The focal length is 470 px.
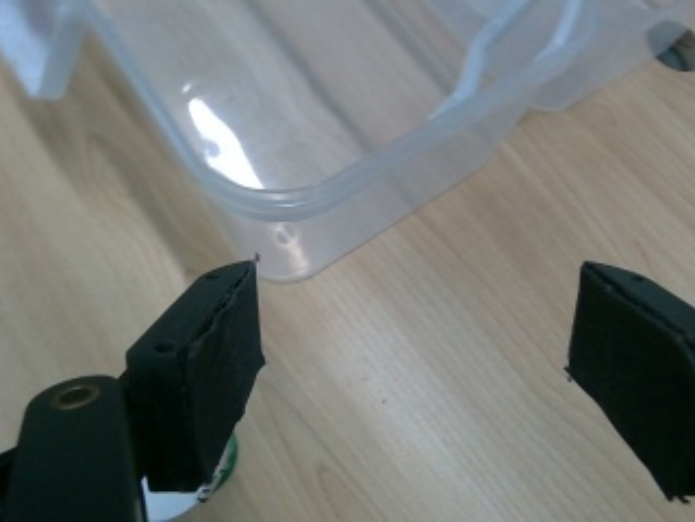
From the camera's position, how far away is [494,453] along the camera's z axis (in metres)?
0.226

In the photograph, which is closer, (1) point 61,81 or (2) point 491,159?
(1) point 61,81

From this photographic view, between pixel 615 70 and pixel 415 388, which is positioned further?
pixel 615 70

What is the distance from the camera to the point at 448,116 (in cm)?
17.6

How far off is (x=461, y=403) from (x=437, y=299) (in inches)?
2.15

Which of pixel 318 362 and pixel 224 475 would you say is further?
pixel 318 362

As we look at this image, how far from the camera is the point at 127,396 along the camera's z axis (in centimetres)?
6.8

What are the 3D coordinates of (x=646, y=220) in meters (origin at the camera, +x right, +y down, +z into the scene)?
(0.186, -0.025, 0.282)

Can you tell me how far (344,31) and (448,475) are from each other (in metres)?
0.273

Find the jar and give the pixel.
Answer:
[211,488]

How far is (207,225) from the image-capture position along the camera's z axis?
0.254m

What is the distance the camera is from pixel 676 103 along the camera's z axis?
12.58 inches

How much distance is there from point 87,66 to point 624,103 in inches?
13.55

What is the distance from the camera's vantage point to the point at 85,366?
225mm

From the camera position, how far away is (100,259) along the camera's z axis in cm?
24.3

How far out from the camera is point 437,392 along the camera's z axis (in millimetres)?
234

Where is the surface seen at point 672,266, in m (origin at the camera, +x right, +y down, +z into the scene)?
(0.196, 0.003, 0.272)
